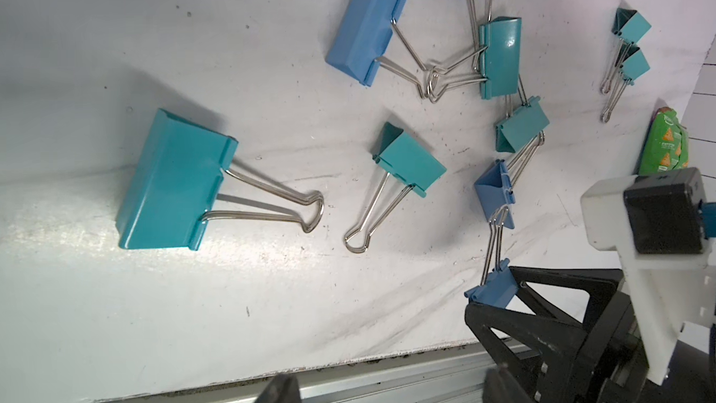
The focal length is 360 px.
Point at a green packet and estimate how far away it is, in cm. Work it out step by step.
Position in the image: (664, 156)
Endpoints: (646, 141), (687, 139)
Size in the image = √((687 − 646)² + (141 − 139)²) = 41 px
Physical size ≈ 6.2 cm
Distance from the camera = focal length × physical size ÷ size in the image = 360 × 6.2 ÷ 41 = 54.4 cm
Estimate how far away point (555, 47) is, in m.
0.32
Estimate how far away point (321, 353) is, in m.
0.25
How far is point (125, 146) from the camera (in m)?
0.15
